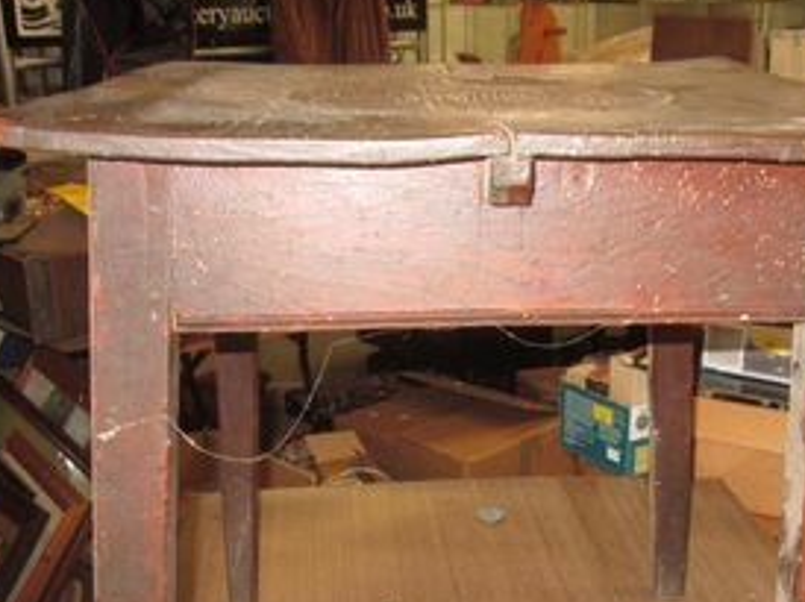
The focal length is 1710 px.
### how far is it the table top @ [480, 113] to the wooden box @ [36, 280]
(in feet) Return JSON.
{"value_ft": 5.2}

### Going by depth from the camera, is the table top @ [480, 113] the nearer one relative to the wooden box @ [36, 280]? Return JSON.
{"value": true}

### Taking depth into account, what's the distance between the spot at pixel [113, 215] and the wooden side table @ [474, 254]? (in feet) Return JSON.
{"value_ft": 0.8}

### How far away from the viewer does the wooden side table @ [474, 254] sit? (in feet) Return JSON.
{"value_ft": 4.0}

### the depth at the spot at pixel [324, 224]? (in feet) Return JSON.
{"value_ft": 4.0}

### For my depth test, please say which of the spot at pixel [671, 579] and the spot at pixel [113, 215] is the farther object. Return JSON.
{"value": "spot at pixel [671, 579]"}

